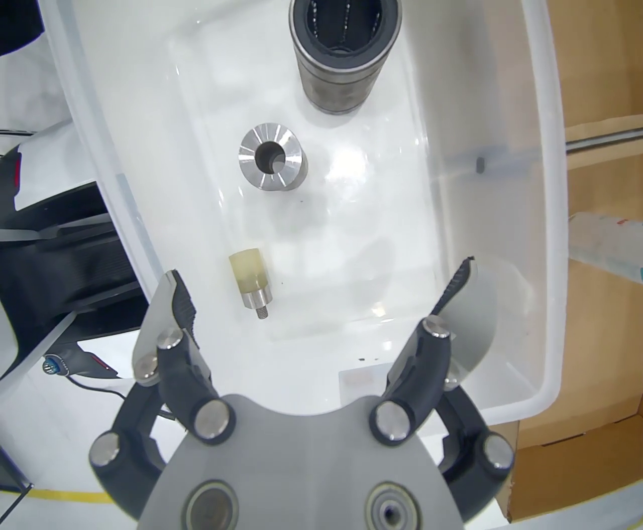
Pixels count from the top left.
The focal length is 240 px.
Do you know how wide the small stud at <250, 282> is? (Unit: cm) 2.6 cm
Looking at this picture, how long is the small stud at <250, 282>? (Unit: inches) 2.5 in
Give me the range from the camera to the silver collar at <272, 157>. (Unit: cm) 15.1 cm
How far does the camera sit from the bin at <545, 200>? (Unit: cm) 9.4 cm
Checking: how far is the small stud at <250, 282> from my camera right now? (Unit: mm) 203 mm
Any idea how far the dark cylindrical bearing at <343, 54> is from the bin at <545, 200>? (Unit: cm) 11.1 cm
